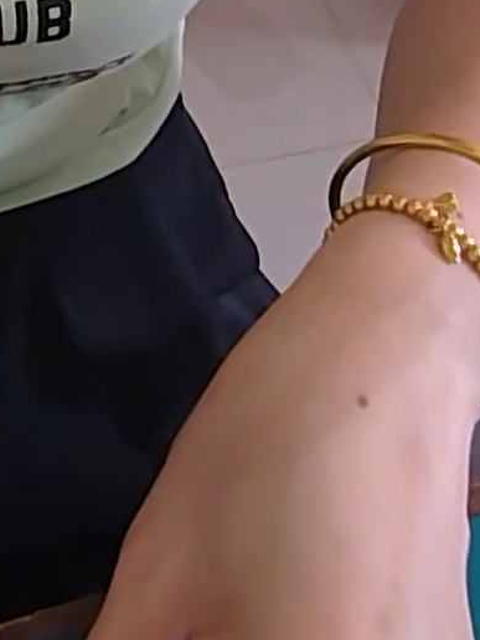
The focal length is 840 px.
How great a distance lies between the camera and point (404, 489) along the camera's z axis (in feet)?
0.530

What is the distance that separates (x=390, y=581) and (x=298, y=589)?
0.017m

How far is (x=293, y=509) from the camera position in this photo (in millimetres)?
152

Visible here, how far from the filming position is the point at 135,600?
0.166 metres

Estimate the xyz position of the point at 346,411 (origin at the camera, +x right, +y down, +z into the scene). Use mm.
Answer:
(19, 16, 165)

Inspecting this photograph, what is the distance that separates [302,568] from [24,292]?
0.190m

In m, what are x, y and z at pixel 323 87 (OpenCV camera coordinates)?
(0.124, -0.350, 1.265)

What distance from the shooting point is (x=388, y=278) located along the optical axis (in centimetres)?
18.4

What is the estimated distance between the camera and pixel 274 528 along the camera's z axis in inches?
5.90

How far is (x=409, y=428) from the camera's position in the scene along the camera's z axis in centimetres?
16.9

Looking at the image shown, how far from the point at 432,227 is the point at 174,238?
0.174 m

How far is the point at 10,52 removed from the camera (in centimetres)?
18.2

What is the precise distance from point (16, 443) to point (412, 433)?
19.6 cm

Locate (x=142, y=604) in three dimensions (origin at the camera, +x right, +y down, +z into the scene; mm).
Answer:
(-19, 53, 165)

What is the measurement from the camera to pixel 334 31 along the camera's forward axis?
1265 millimetres

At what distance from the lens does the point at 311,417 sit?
163 millimetres
